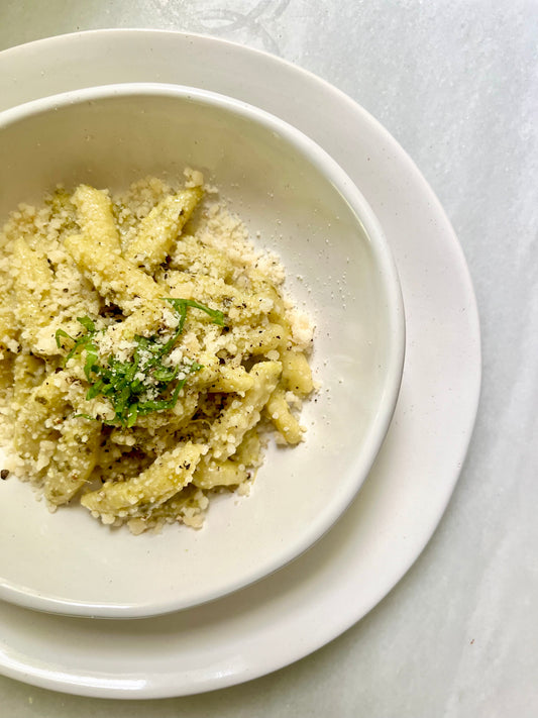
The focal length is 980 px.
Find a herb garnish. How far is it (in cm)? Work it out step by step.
Location: (136, 372)
Opposite edges: (90, 384), (223, 325)
Span in the image = √((223 - 90)² + (384 - 325)²) = 145 px
True span ≈ 4.9 cm
Depth = focal length × true span / span in the image = 980 × 4.9 / 145 = 33.1 cm
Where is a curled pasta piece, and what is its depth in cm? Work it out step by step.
Location: (146, 485)
Opposite edges: (94, 512), (206, 450)
Span in the image = √((206 - 94)² + (512 - 450)²) = 128 px
True span ≈ 4.4 cm
Depth = focal length × true span / span in the image = 980 × 4.4 / 128 = 33.7 cm
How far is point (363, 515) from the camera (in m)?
0.36
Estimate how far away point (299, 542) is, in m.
0.33
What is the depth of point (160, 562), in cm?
35.1
